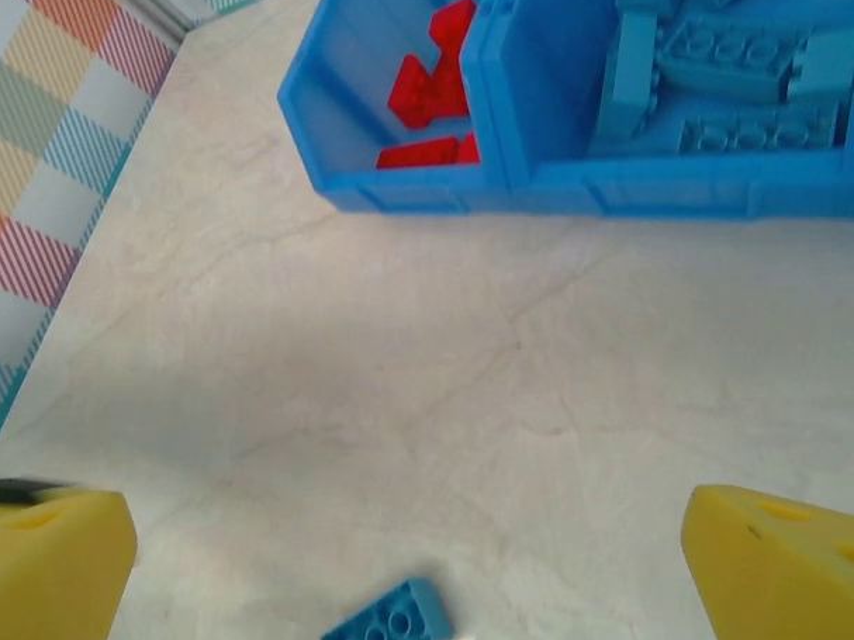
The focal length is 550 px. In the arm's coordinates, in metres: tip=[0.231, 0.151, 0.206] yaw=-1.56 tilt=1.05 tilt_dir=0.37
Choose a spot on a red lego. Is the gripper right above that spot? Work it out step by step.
Red lego: at (434, 152)
Going straight down, the gripper lands at: (644, 567)
Offset right in the image ~ -0.078 m
Offset up in the image ~ 0.259 m
Image right, in the arm's axes = (cos(yaw), sin(yaw)) = (cos(-1.56), sin(-1.56)) = (0.011, -1.000)
Image up, in the arm's axes = (-sin(yaw), cos(yaw)) = (1.000, 0.011)
Move = offset right * image right + offset up * image up = -0.078 * (0.011, -1.000) + 0.259 * (1.000, 0.011) = (0.258, 0.081) m
Target = tip + move = (0.231, 0.151) + (0.258, 0.081) = (0.489, 0.232) m
Distance to move = sqrt(0.258**2 + 0.081**2) = 0.270 m
Lined up (within 0.02 m)? 0.270 >= 0.02, so no
